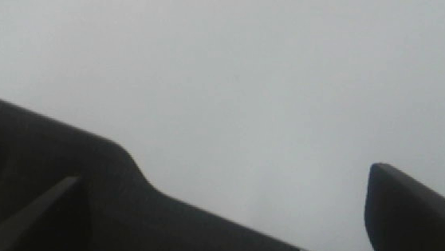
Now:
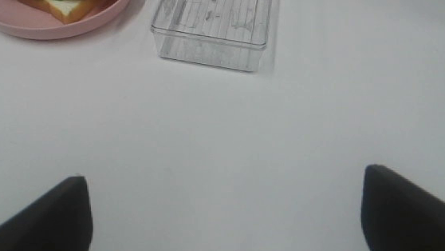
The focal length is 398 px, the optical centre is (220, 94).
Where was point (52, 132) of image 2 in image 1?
[118, 13]
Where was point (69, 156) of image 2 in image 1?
[135, 43]
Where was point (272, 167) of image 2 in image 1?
[351, 90]
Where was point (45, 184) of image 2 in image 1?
[109, 69]
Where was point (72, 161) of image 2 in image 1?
[137, 49]
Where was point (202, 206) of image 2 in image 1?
[265, 120]
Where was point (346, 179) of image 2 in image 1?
[436, 118]
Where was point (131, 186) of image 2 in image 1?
[194, 86]
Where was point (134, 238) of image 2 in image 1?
[191, 140]
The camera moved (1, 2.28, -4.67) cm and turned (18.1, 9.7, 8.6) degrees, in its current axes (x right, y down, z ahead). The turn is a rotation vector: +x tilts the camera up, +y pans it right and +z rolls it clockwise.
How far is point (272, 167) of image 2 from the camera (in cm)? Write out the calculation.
Match in image 1: (351, 90)
Lens distortion: small
With the camera's turn undone = (351, 90) rotated by (-18.1, -9.7, -8.6) degrees = (291, 202)
Disparity in y = 202 - 167 = 35 px
Pixels from centre = 202 - 94 = 108 px
Depth = (focal length * move down - pixels from centre * move ahead) / disparity = (398 * 2.28 - 108 * (-4.67)) / 35 = (907.44 - (-504.36)) / 35 = 1411.8 / 35 = 40.3 cm
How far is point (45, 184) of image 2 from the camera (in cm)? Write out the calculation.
Match in image 1: (109, 69)
Lens distortion: small
With the camera's turn undone = (109, 69) rotated by (-18.1, -9.7, -8.6) degrees = (33, 224)
Disparity in y = 224 - 184 = 40 px
Pixels from centre = 224 - 94 = 130 px
Depth = (focal length * move down - pixels from centre * move ahead) / disparity = (398 * 2.28 - 130 * (-4.67)) / 40 = (907.44 - (-607.1)) / 40 = 1514.54 / 40 = 37.9 cm
